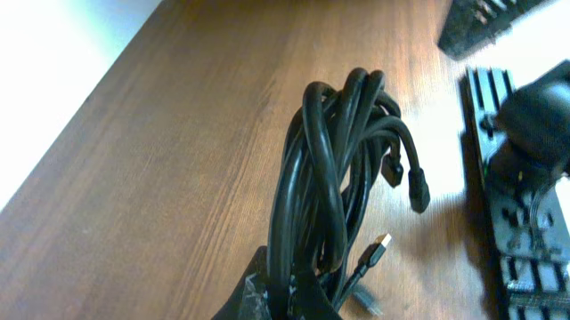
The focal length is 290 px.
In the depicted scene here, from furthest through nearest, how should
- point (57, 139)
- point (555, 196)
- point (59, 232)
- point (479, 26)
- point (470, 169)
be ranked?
point (57, 139) > point (59, 232) > point (470, 169) > point (555, 196) > point (479, 26)

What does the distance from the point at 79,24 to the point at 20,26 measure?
0.379 feet

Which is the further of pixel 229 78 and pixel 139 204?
pixel 229 78

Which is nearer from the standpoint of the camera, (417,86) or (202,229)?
(202,229)

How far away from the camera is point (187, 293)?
1.186 feet

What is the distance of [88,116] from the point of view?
0.59 meters

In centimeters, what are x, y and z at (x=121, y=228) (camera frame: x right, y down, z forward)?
(-24.6, 10.3, 43.1)

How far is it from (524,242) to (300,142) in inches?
13.42

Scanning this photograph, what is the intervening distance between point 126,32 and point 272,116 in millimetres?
500

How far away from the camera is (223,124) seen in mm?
513

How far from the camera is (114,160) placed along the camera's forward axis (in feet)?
1.68

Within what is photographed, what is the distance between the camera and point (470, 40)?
14.1cm

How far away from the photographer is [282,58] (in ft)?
1.92

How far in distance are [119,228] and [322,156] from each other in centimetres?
44.5

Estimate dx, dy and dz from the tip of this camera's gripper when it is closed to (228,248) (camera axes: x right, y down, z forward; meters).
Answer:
(-0.075, 0.084, 0.290)

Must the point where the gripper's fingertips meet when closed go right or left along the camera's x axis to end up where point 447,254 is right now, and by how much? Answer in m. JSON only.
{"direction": "right", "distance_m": 0.190}

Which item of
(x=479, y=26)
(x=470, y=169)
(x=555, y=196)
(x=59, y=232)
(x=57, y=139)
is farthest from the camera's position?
(x=57, y=139)

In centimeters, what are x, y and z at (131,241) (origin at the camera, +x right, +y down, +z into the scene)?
(-22.4, 11.7, 41.7)

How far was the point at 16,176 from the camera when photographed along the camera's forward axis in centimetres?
51.3

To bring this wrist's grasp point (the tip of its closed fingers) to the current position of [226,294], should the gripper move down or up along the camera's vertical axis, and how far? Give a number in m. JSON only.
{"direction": "down", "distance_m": 0.131}

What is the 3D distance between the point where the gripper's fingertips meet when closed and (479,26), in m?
0.14

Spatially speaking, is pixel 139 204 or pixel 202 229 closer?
pixel 202 229

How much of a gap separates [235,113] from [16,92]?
1.264 feet

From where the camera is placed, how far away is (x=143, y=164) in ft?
1.62

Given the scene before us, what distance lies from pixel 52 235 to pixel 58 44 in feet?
1.24

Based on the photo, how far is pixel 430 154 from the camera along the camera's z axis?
411 millimetres

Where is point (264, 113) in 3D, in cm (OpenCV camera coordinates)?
(-3.8, -8.3, 50.9)
